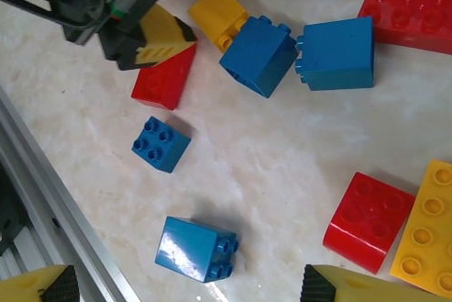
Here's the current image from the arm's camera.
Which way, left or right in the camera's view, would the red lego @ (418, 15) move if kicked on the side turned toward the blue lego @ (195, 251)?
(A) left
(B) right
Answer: B
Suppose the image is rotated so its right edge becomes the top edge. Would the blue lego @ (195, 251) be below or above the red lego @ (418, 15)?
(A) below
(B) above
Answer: A
